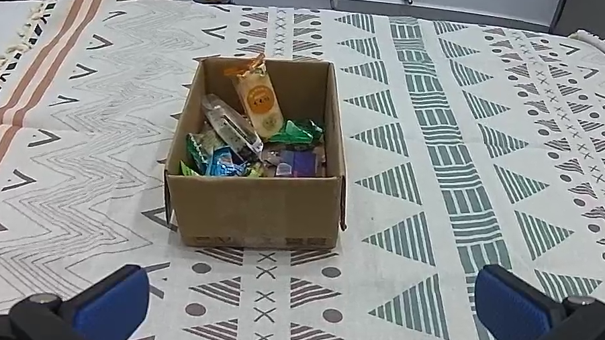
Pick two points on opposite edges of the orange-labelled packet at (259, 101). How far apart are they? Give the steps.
Physical span ~ 8.3 cm
Edge pixels: (247, 68), (272, 138)
Span in the image = sqrt((272 - 247)**2 + (138 - 68)**2) = 74 px
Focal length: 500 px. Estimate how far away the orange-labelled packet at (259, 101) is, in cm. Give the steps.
Distance from the camera = focal length * physical span / span in the image = 500 * 8.3 / 74 = 56.1 cm
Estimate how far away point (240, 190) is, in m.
0.41
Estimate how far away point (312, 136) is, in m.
0.55
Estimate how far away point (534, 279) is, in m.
0.47
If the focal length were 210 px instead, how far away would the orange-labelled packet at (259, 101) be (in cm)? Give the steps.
Distance from the camera = focal length * physical span / span in the image = 210 * 8.3 / 74 = 23.6 cm
